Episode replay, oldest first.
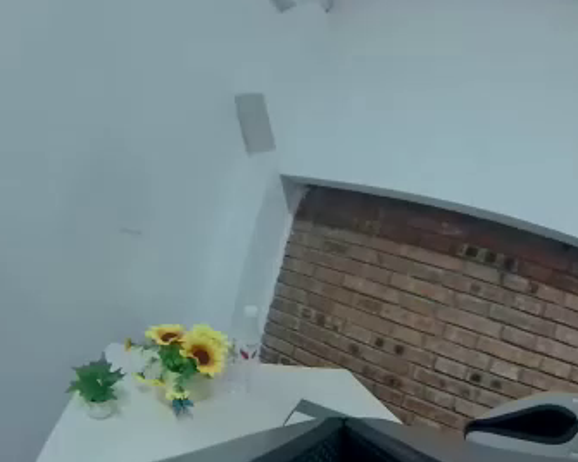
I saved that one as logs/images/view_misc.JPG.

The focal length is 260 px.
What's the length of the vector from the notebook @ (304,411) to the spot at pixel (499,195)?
Roughly 82.7 cm

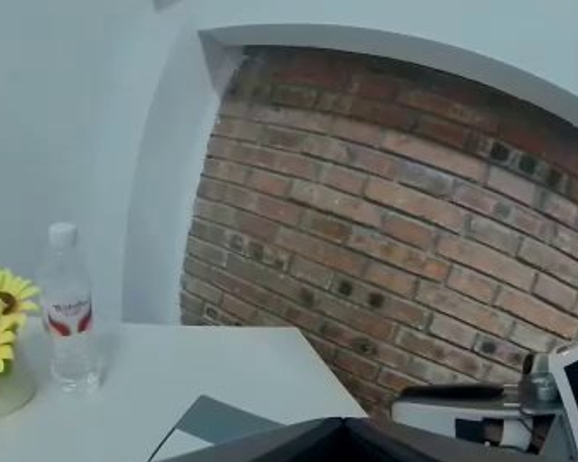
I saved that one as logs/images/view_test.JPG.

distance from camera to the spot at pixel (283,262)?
Roughly 66.6 cm

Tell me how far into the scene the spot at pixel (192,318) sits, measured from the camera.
Roughly 81.4 cm

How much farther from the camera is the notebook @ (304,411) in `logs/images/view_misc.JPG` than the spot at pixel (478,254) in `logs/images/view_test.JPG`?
9.2 cm

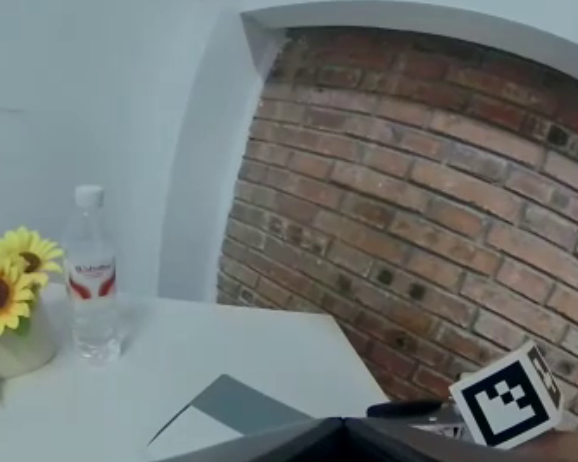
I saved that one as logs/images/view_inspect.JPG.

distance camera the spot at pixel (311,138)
Roughly 65.9 cm

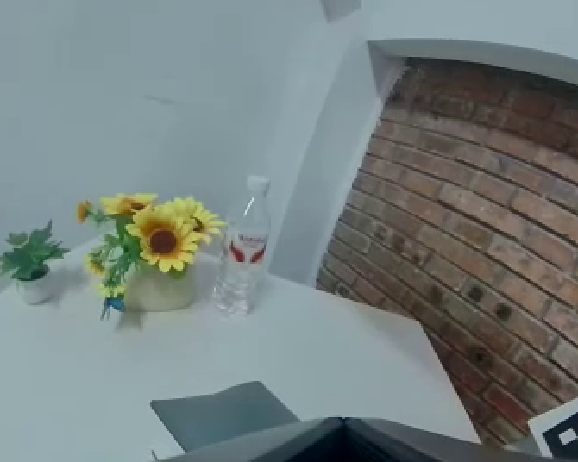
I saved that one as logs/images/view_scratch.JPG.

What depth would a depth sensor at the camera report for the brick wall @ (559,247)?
Roughly 36.1 cm

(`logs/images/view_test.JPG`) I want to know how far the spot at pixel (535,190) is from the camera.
Roughly 41.1 cm

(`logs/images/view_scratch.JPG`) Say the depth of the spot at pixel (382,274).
Roughly 72.1 cm

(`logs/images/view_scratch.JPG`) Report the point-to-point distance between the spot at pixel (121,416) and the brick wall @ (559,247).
Roughly 76.8 cm

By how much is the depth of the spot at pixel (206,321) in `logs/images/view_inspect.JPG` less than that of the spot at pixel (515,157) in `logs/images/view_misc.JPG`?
14.9 cm

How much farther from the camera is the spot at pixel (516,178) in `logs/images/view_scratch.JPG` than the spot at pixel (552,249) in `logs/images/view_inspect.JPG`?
11.7 cm

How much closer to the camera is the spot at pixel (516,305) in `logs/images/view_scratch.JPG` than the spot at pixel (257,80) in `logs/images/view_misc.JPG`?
55.7 cm

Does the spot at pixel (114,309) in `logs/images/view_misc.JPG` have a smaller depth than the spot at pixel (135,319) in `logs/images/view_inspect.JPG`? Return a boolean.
False

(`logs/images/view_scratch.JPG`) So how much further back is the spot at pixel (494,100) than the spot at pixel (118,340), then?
Roughly 19.9 cm

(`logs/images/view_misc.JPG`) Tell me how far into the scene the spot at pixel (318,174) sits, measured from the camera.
Roughly 97.1 cm

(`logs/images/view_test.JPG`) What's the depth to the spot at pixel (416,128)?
Roughly 53.3 cm

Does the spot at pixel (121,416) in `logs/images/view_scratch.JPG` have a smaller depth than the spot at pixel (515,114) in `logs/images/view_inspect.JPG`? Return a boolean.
True

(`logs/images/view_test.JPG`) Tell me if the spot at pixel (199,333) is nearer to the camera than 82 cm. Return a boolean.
True

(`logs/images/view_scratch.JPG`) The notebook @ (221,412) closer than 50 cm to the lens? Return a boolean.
True

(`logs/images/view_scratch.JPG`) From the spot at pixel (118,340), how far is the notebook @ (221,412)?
Roughly 17.7 cm

